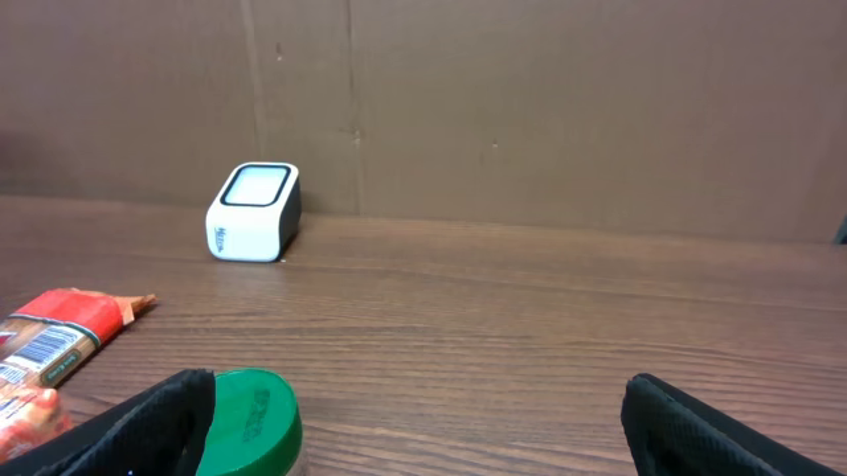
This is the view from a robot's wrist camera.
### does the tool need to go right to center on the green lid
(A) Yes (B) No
B

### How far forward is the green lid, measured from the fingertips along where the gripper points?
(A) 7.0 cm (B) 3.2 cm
A

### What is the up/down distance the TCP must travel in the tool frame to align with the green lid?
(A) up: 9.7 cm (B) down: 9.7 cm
B

